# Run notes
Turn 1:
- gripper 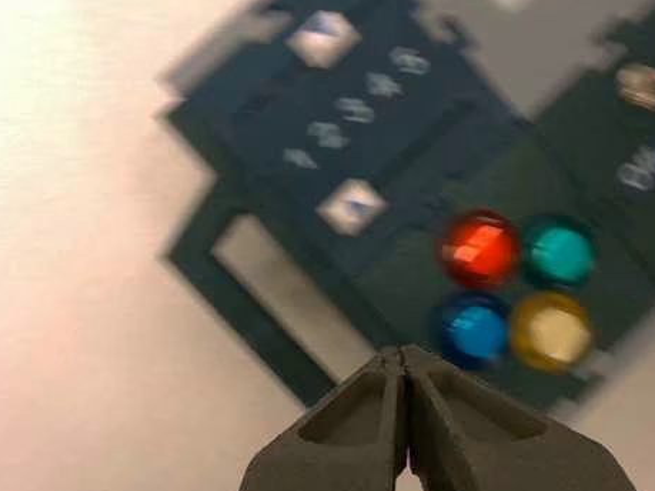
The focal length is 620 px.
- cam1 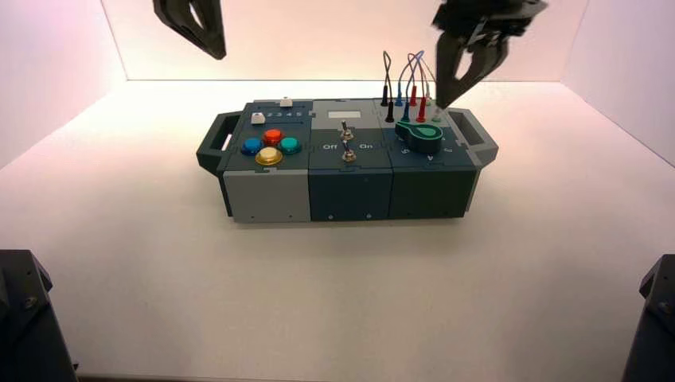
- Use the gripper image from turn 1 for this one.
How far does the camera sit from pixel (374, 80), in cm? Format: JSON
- {"value_cm": 25.1}
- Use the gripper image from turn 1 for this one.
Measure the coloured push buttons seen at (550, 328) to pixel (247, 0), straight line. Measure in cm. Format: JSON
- {"value_cm": 22.6}
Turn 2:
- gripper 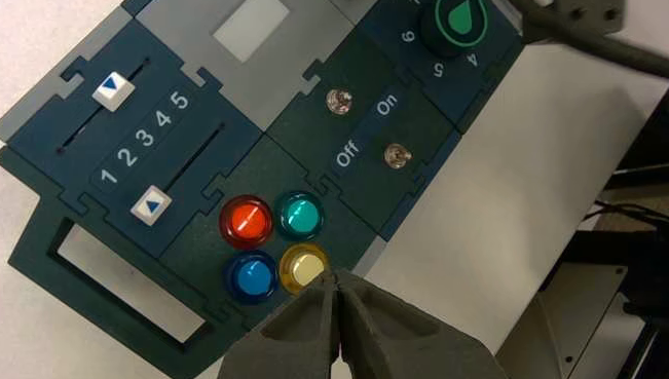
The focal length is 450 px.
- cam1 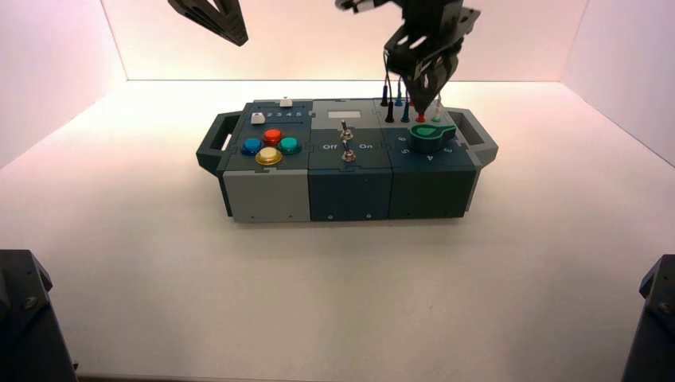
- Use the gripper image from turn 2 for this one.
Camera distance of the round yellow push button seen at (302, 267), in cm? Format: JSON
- {"value_cm": 27.0}
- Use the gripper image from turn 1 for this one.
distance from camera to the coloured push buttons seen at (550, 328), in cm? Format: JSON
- {"value_cm": 24.9}
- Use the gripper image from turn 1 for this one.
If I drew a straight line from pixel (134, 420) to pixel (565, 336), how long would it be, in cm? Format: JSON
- {"value_cm": 22.5}
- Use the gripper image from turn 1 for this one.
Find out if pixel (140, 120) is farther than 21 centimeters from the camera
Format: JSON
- {"value": true}
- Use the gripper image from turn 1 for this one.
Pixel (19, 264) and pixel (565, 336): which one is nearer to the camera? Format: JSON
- {"value": "pixel (565, 336)"}
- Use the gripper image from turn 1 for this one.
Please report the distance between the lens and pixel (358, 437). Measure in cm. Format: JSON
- {"value_cm": 9.1}
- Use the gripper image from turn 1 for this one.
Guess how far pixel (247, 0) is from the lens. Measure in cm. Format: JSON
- {"value_cm": 33.1}
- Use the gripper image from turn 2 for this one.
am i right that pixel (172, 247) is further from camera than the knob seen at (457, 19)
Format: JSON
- {"value": false}
